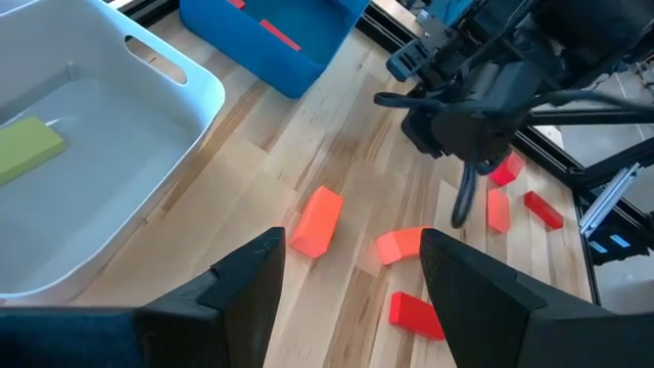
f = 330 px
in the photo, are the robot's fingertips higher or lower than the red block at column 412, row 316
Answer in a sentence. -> The robot's fingertips are higher in the photo.
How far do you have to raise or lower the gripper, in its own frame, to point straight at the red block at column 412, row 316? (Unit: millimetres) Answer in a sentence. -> The up/down move of the end effector in its own frame that lines it up with the red block at column 412, row 316 is 179 millimetres down.
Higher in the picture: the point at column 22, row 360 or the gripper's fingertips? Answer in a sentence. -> The gripper's fingertips are higher in the picture.
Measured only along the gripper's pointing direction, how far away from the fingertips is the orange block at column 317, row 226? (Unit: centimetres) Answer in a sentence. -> The approach depth from the fingertips to the orange block at column 317, row 226 is about 18.2 centimetres.
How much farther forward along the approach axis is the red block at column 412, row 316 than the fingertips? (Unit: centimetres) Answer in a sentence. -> The forward distance from the fingertips along the gripper's axis to the red block at column 412, row 316 is 17.0 centimetres.
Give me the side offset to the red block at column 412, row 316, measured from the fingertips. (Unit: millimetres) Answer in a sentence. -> Measured sideways from the fingers, the position of the red block at column 412, row 316 is 72 millimetres right.
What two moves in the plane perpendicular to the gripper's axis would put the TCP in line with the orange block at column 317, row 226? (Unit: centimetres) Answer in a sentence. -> The alignment correction needed for the orange block at column 317, row 226 in the gripper's own frame is 2.2 centimetres left and 8.4 centimetres down.
